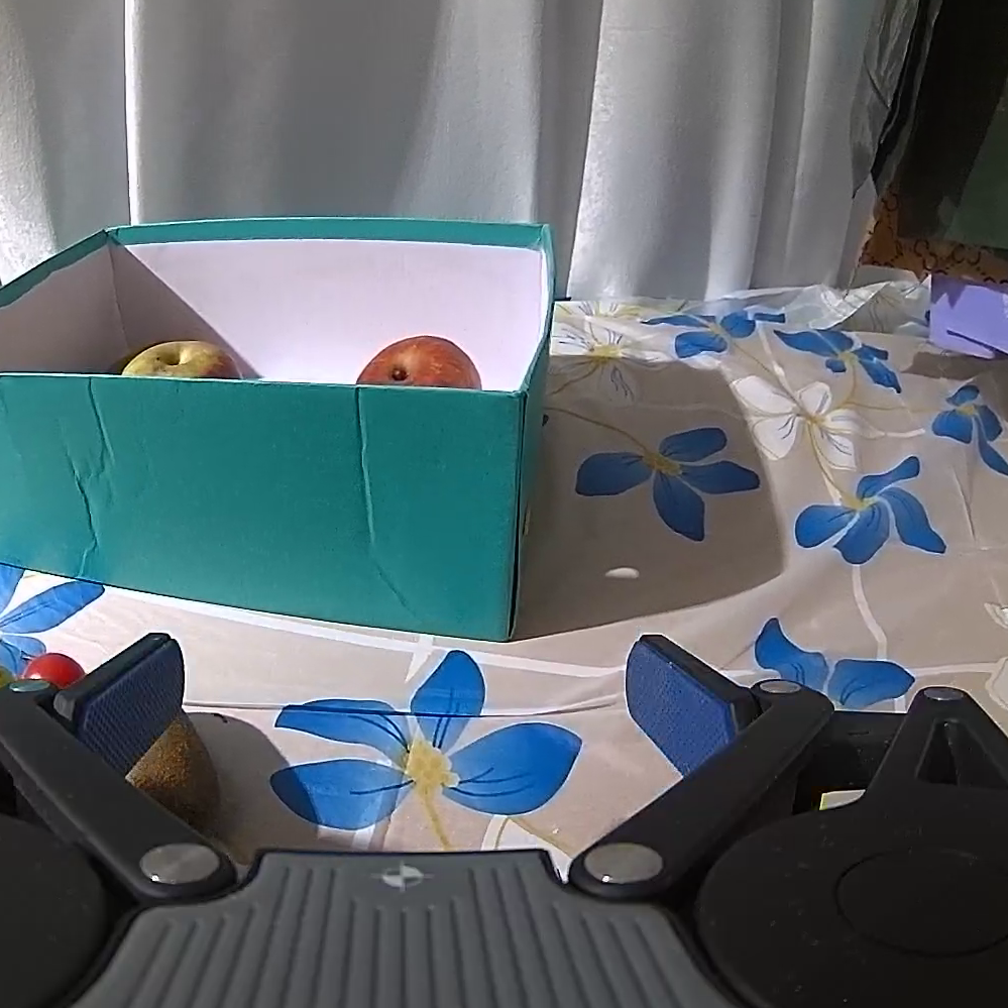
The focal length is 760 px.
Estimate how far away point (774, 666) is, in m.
0.267
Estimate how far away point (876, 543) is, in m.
0.315
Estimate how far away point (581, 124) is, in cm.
51.4
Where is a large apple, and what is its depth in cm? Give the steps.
Position in the image: (422, 361)
Edge pixels: (371, 359), (472, 363)
Apparent span = √((472 − 371)² + (363 − 359)²) = 101 px
True span ≈ 5.2 cm
Depth = focal length × true span ÷ apparent span = 760 × 5.2 ÷ 101 = 39.1 cm
